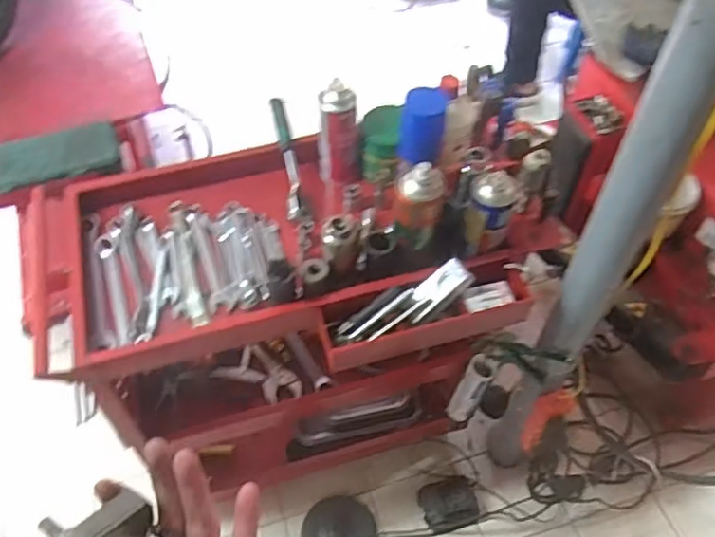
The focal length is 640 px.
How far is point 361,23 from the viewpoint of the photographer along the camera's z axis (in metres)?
2.29

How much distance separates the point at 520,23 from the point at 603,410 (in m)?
1.16

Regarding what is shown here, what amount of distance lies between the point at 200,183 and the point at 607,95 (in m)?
0.92

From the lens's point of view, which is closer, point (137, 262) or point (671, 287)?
point (137, 262)

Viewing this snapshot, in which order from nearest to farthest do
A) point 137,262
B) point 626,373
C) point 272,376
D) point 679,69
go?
point 679,69 → point 137,262 → point 272,376 → point 626,373

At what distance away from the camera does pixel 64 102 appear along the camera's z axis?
49.95 inches

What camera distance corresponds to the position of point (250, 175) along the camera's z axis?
1.06 metres

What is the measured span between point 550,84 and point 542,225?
1220 millimetres

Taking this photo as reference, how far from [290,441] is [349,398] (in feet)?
0.52

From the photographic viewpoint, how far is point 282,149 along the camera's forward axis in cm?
103.5

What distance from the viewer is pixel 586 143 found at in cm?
138.9

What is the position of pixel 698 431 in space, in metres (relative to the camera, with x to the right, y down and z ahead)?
(0.791, 0.378, 1.501)

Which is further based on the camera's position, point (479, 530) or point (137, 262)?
point (479, 530)

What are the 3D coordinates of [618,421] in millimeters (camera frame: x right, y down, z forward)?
(614, 360, 1515)

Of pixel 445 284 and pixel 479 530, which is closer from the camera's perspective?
pixel 445 284

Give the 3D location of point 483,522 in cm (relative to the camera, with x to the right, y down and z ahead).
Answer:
(26.3, 53.3, 134.2)

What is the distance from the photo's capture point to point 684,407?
4.951 feet

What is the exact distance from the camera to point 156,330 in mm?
898

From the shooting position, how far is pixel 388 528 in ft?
4.44

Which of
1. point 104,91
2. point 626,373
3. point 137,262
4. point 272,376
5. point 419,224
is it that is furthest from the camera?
point 626,373

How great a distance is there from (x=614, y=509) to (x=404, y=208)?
90.2 centimetres

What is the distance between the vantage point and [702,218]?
4.186 ft

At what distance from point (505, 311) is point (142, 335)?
0.51m
